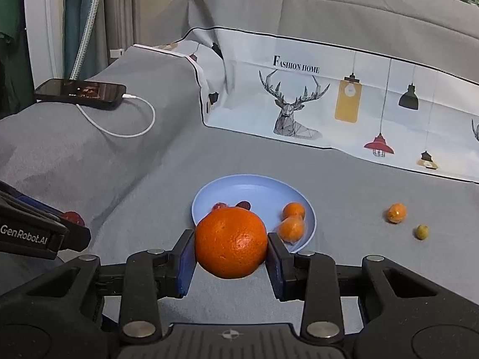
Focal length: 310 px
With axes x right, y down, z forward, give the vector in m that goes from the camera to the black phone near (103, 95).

(-0.217, -0.118, 0.486)

